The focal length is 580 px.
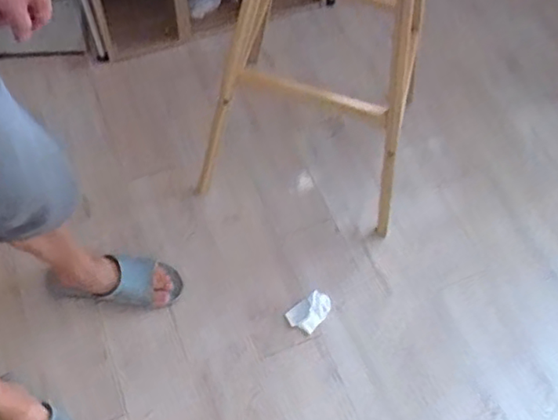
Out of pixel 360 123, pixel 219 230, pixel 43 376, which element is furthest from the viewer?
pixel 360 123

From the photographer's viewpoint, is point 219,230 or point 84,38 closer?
point 219,230

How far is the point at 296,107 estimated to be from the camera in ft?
5.32

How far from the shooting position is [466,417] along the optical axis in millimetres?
1222

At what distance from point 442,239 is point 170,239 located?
67.8 centimetres

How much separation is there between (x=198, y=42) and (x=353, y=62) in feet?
1.48

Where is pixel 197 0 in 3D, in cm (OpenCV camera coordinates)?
(-24.0, -62.0, 172.8)

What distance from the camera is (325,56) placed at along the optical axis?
67.60 inches

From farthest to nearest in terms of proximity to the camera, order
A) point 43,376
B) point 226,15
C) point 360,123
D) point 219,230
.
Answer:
point 226,15 → point 360,123 → point 219,230 → point 43,376

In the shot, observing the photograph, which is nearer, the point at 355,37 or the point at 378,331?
the point at 378,331

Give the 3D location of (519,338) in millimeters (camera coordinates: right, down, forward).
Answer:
(561, 300, 1349)

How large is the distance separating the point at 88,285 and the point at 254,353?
15.06 inches

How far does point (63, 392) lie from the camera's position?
1.20m

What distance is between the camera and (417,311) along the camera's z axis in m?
1.35

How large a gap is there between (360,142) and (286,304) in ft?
1.59

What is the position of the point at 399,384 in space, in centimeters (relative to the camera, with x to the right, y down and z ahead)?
(25.9, 37.4, 124.5)

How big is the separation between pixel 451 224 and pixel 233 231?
0.56 meters

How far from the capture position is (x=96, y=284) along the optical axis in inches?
48.67

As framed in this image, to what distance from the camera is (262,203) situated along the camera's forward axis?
1.47 metres

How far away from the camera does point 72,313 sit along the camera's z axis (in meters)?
1.29

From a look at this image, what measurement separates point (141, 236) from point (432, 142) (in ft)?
2.56

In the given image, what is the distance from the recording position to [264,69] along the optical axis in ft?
5.54

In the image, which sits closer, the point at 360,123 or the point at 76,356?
the point at 76,356
